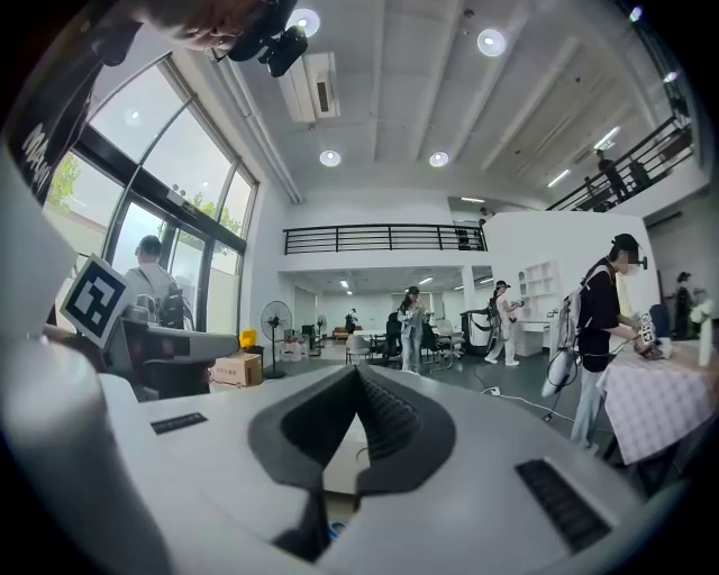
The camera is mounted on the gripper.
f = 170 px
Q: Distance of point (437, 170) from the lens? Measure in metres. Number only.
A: 4.66
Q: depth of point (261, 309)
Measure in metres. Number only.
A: 3.43
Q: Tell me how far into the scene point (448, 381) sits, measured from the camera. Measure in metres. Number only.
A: 2.17
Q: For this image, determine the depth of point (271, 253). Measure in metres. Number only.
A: 3.89
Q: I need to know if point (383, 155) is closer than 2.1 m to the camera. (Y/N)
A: N
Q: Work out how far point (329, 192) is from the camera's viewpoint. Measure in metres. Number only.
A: 4.76
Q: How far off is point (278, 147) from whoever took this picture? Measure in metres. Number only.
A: 3.59
